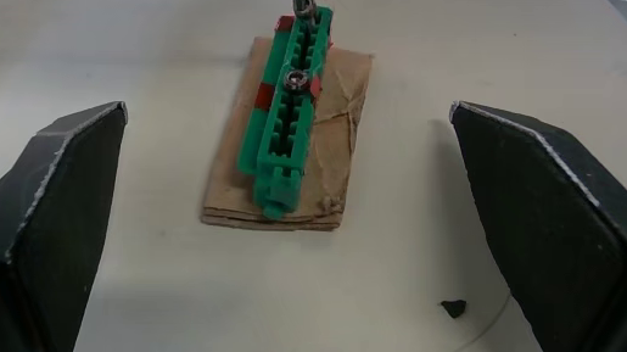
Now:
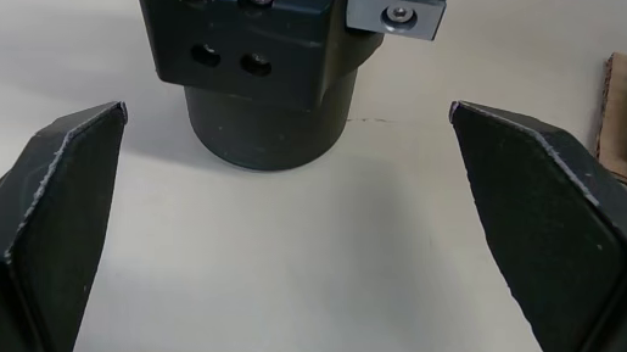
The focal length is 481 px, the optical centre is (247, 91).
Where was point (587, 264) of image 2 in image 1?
on the gripper
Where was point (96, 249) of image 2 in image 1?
on the gripper
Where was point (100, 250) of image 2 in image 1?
on the gripper
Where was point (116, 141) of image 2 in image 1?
on the gripper
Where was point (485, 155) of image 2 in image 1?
on the gripper
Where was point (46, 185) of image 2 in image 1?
on the gripper
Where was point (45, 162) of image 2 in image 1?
on the gripper
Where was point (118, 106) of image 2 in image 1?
on the gripper
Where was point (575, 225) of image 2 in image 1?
on the gripper
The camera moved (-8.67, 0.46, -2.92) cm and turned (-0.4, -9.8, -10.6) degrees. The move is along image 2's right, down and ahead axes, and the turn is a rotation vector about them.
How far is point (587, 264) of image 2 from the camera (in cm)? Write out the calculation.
Same point in image 1: it moves with the camera, so can't triangulate
Depth: about 6.3 cm
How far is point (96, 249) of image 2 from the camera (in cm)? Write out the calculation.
Same point in image 1: it moves with the camera, so can't triangulate
Depth: about 8.3 cm
